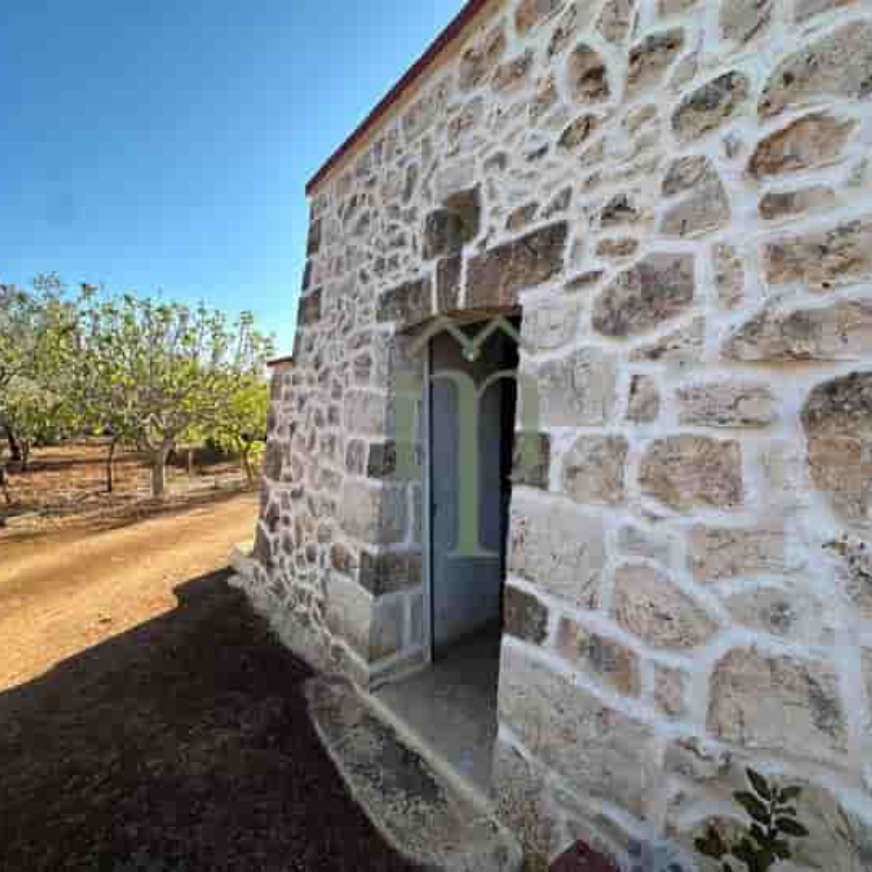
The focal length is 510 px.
Input: Could you figure out which of the large stone block at (850, 251) and the doorway is farther away?
Output: The more distant is the doorway.
Input: Is the spot at pixel (467, 503) less than 3.6 m out from the lens?
Output: Yes
Input: Distance between the large stone block at (850, 251) and the doorway at (464, 545) please
[m]
Output: Best guess: 1.83 m.
